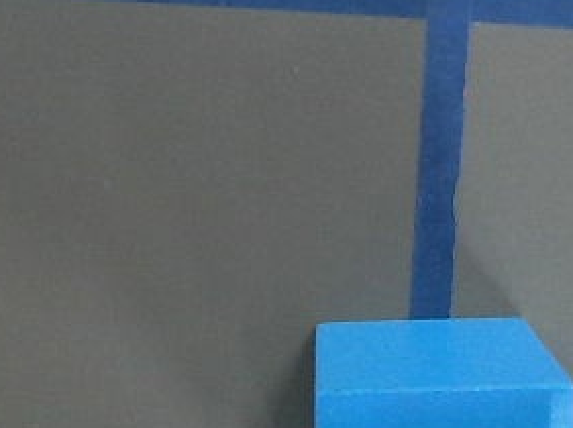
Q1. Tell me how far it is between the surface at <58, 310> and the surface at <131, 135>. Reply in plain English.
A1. It's about 4.3 cm.

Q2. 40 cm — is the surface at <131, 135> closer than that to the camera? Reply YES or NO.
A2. YES.

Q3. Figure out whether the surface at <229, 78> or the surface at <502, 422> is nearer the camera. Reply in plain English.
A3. Should be the surface at <502, 422>.

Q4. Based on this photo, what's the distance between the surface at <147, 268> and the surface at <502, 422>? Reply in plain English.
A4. I'd say 8.9 cm.

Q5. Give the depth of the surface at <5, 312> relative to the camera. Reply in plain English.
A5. Somewhere near 22.5 cm.

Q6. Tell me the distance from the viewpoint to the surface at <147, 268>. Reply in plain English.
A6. The camera is 22.2 cm from the surface at <147, 268>.

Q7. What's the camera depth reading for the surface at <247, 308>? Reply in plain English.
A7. That's 22.2 cm.

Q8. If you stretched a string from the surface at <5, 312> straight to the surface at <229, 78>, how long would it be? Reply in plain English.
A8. It comes to 7.3 cm.

